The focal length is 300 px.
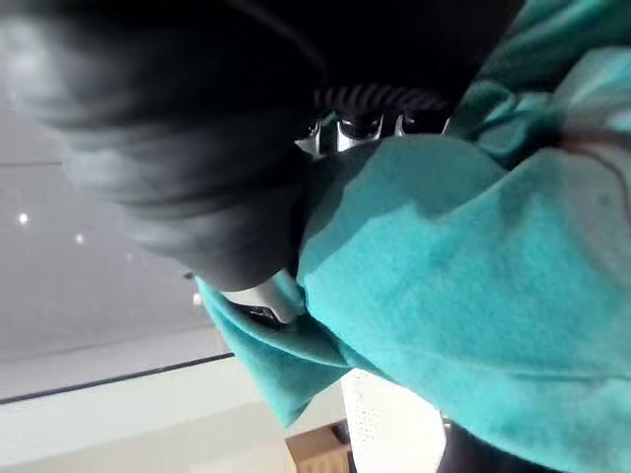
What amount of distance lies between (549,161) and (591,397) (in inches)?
2.02

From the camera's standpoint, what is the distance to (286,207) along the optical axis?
0.073m

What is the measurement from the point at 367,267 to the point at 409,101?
44 mm

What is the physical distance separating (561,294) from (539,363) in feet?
0.052

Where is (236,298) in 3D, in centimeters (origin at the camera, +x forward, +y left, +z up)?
(8.5, 2.1, -1.4)

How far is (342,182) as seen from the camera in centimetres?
7.6

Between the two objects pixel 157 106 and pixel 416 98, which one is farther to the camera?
pixel 416 98

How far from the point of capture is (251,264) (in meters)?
0.077

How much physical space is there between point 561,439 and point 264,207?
85mm

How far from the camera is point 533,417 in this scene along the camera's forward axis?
0.067 meters

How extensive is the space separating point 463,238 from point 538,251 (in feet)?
0.048

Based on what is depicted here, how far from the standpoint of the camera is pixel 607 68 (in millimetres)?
68

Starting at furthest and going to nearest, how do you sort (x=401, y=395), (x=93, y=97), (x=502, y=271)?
(x=401, y=395), (x=502, y=271), (x=93, y=97)

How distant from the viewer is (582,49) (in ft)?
0.274

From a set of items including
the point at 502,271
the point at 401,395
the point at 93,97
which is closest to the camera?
the point at 93,97

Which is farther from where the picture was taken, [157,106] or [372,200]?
[372,200]

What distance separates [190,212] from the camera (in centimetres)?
6.5

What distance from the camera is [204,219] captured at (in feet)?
0.216

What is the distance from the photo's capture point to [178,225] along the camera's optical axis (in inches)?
2.63

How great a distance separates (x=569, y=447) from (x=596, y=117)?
0.079 meters

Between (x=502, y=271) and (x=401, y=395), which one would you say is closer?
(x=502, y=271)

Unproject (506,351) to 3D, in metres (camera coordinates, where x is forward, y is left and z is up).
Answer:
(0.067, -0.045, -0.023)

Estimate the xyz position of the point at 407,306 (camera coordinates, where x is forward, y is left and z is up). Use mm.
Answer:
(73, -25, -15)
